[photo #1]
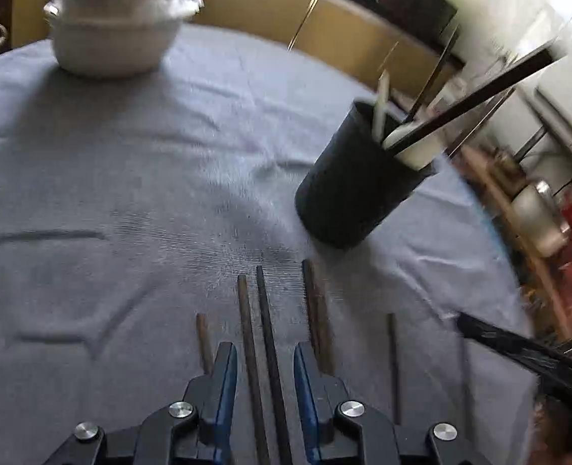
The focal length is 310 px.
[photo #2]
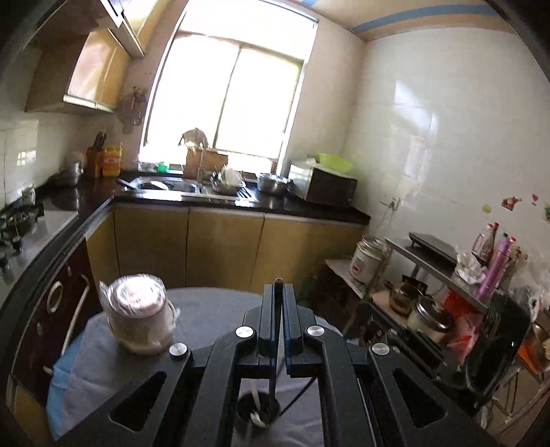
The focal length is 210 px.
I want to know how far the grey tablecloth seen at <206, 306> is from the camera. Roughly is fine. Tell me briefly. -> Looks like 24 in.
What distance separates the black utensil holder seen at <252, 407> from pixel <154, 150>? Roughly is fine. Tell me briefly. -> I'd say 65 in.
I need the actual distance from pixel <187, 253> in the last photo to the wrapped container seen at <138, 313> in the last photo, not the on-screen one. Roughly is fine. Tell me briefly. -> It's about 32 in.
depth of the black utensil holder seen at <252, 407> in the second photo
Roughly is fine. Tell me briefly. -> Depth: 12 in.
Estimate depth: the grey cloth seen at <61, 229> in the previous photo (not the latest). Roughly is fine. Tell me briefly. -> 6 in.
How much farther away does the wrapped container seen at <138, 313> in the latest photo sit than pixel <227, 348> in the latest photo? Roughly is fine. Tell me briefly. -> 11 in behind.
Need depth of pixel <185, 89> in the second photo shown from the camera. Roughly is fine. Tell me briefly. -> 47 in.
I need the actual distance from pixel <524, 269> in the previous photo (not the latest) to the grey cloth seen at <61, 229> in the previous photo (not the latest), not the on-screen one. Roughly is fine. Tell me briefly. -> Roughly 42 in.
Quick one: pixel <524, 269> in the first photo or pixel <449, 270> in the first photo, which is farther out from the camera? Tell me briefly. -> My answer is pixel <524, 269> in the first photo.
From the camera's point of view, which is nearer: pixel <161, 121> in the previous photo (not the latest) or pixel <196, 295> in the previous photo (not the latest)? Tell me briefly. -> Looks like pixel <196, 295> in the previous photo (not the latest).
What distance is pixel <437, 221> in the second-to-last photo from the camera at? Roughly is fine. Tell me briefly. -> Close to 15 in.
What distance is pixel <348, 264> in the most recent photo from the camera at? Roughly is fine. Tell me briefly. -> The camera is 56 in from pixel <348, 264> in the most recent photo.
